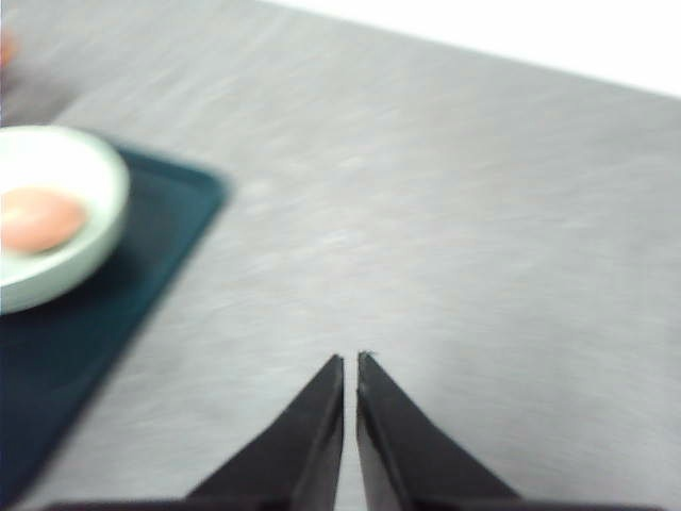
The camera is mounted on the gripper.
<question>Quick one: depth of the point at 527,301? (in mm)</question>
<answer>370 millimetres</answer>
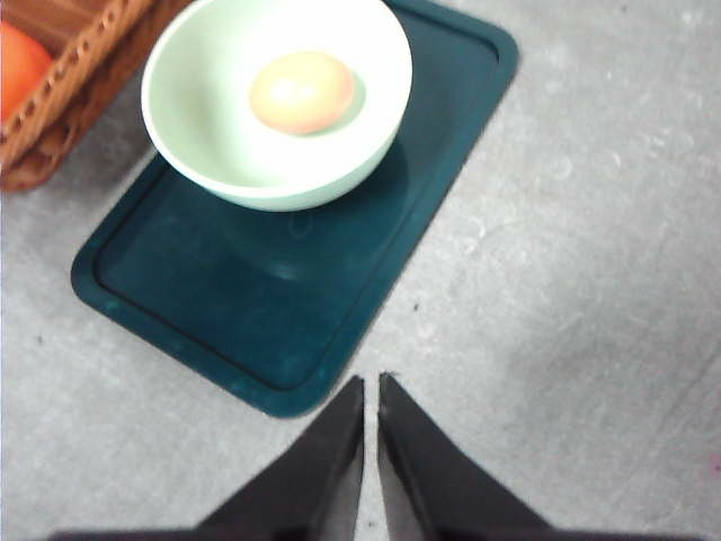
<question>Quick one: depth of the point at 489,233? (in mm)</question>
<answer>284 millimetres</answer>
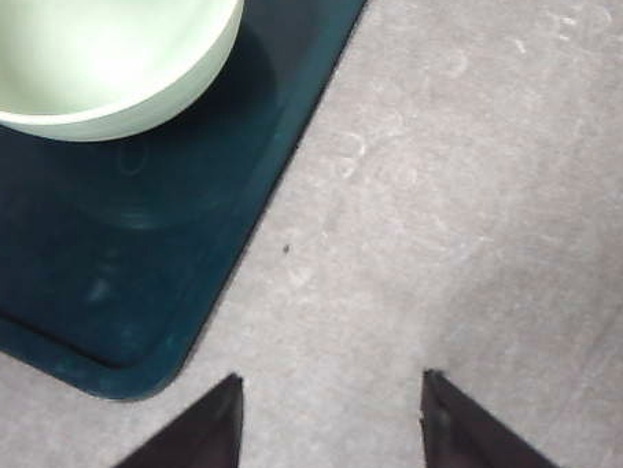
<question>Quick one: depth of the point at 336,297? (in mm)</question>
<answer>260 millimetres</answer>
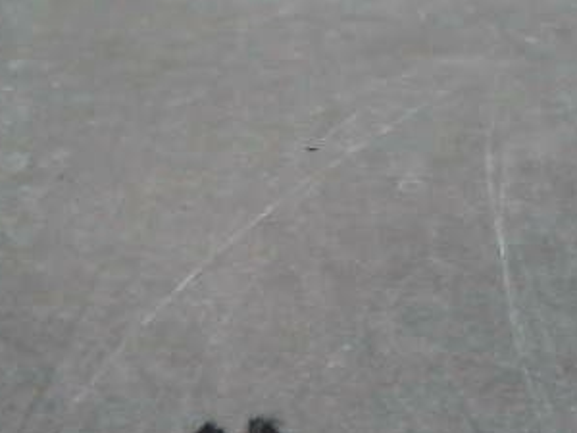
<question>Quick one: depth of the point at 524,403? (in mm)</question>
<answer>314 millimetres</answer>
